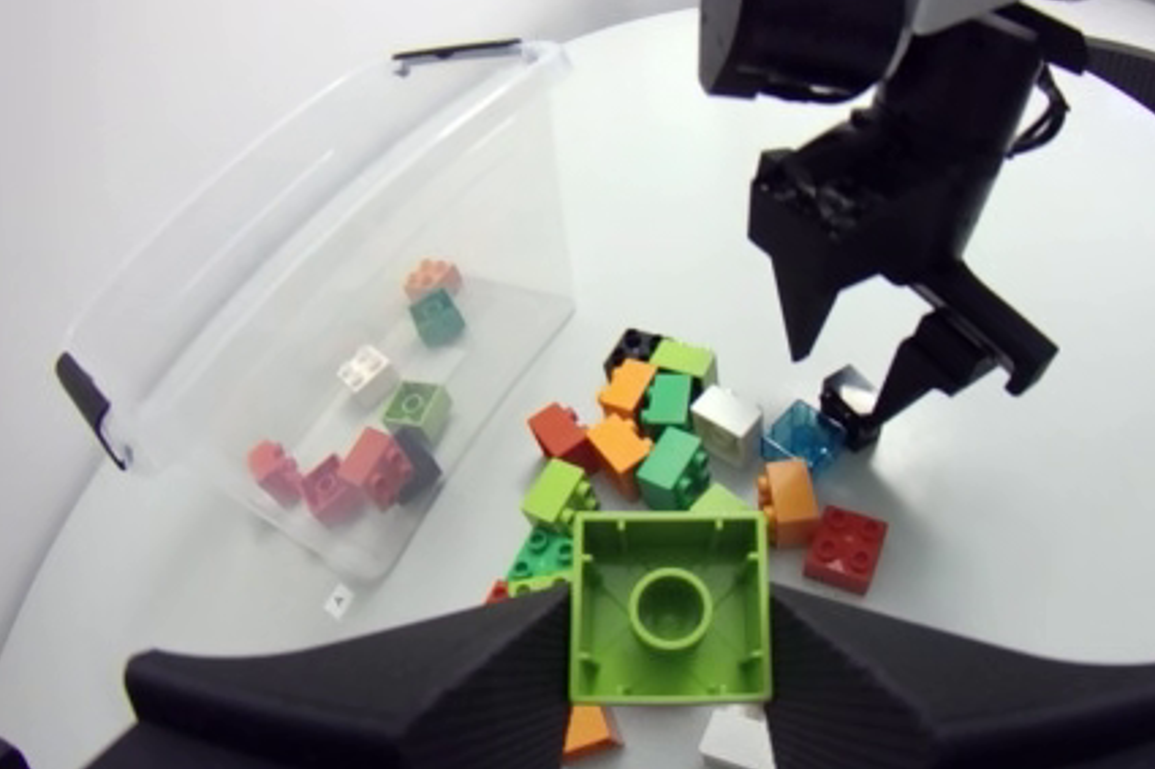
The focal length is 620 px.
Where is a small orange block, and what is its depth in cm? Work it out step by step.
Location: (786, 482)
Opposite edges: (778, 464), (798, 545)
Size in the image = sqrt((798 - 778)^2 + (545 - 464)^2) = 83 px
True size: about 3.9 cm
Depth = focal length * true size / size in the image = 620 * 3.9 / 83 = 29.1 cm
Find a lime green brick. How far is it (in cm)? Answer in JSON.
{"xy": [672, 577], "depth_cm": 9.4}
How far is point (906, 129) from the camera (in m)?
0.19
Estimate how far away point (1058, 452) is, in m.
0.30
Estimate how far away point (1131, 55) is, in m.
0.70
